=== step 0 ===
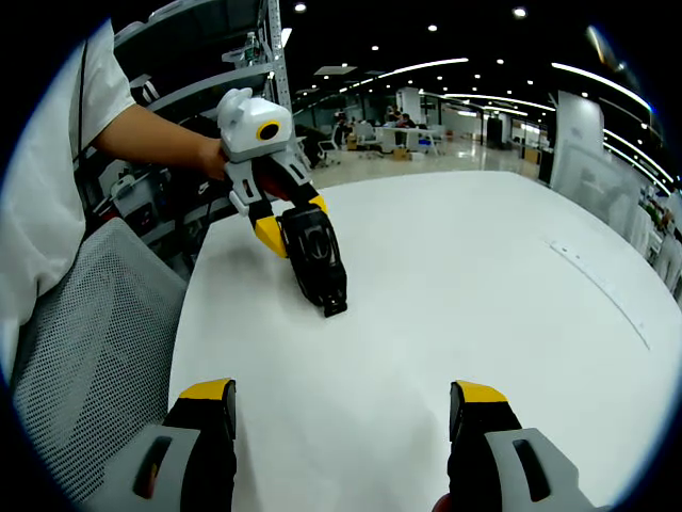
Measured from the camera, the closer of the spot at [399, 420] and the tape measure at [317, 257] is the spot at [399, 420].
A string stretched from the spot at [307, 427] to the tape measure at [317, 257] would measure 5.8 inches.
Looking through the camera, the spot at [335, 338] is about 8.0 inches away.
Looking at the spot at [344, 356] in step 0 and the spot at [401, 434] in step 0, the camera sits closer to the spot at [401, 434] in step 0.
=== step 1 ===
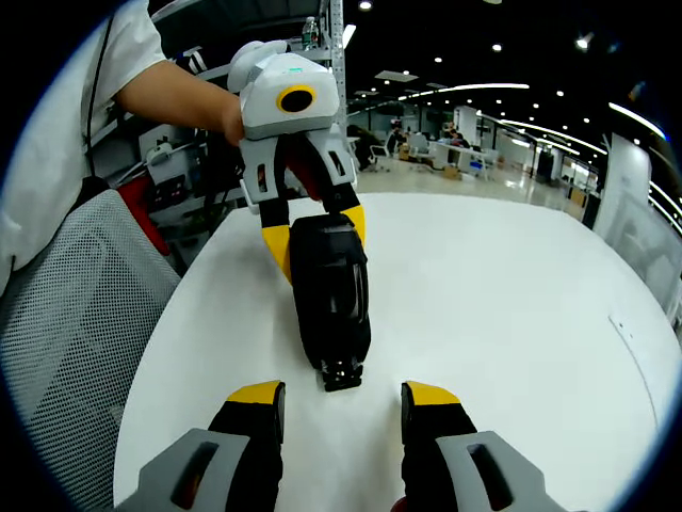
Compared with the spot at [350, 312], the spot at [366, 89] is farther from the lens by 164.0 inches.
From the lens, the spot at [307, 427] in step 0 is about 5.3 inches away.
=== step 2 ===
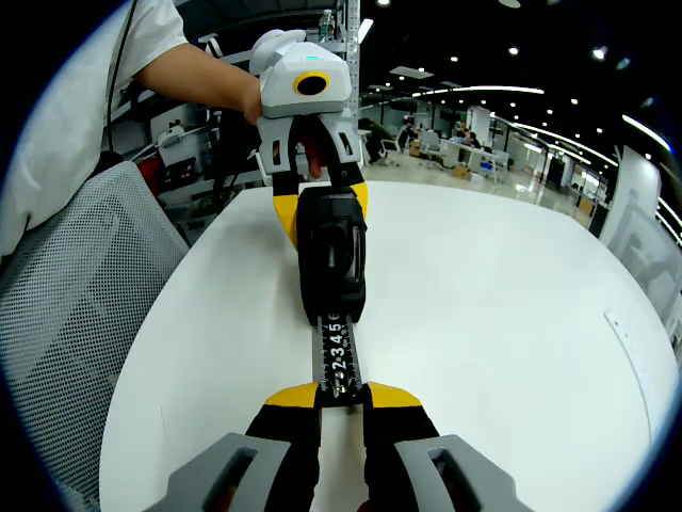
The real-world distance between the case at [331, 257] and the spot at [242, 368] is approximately 4.1 inches.
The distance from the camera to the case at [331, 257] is 5.8 inches.
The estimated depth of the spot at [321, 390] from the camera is 4.1 inches.
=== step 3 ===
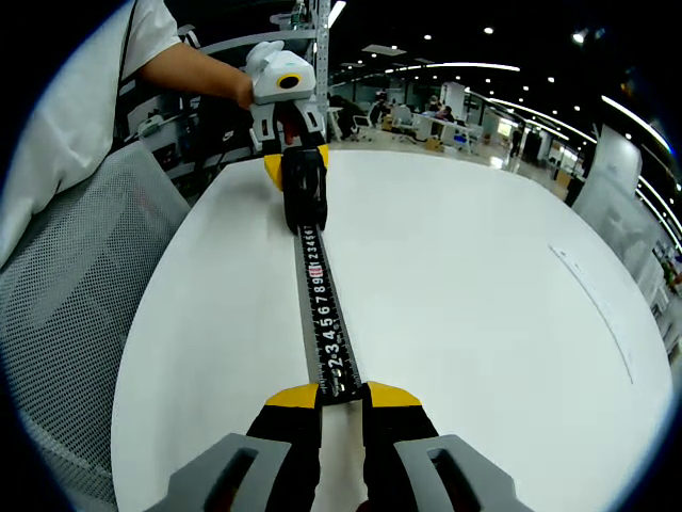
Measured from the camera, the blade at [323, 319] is 6.1 inches away.
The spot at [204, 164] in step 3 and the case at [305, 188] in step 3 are 43.1 inches apart.
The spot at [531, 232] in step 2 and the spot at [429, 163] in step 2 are 186.3 inches apart.
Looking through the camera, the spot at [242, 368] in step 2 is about 5.5 inches away.
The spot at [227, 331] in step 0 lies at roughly 8.6 inches from the camera.
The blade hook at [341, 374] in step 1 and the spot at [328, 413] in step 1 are 1.2 inches apart.
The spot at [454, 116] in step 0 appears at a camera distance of 171.9 inches.
